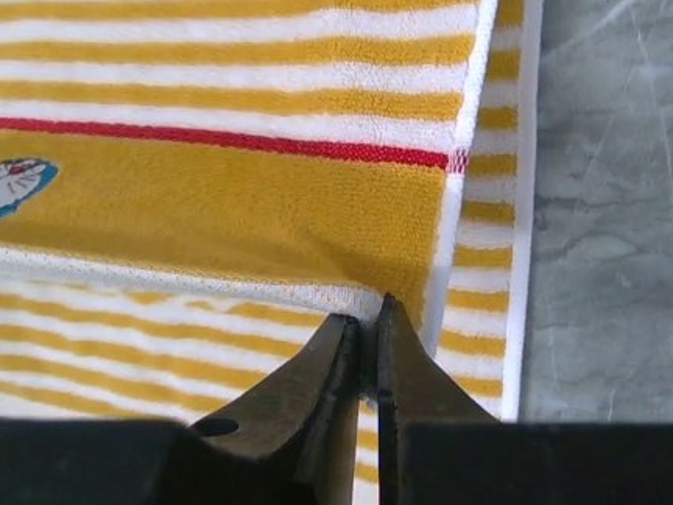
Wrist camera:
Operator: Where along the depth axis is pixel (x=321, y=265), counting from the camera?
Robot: Around 18.8 cm.
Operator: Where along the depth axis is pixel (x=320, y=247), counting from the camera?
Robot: Around 19.1 cm.
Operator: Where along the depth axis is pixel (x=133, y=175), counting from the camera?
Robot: Around 22.6 cm.
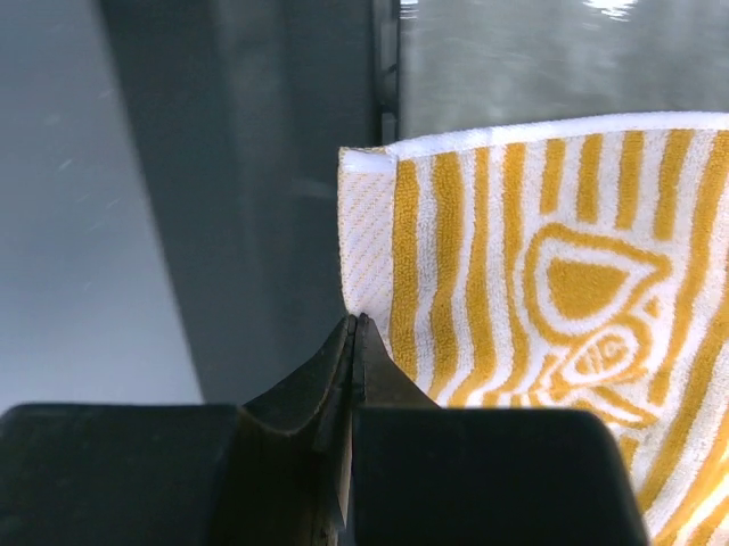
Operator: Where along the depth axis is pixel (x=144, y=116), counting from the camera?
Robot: Around 21.0 cm.
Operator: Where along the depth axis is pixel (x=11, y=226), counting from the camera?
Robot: Around 26.8 cm.
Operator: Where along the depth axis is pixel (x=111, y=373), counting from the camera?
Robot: Around 31.4 cm.
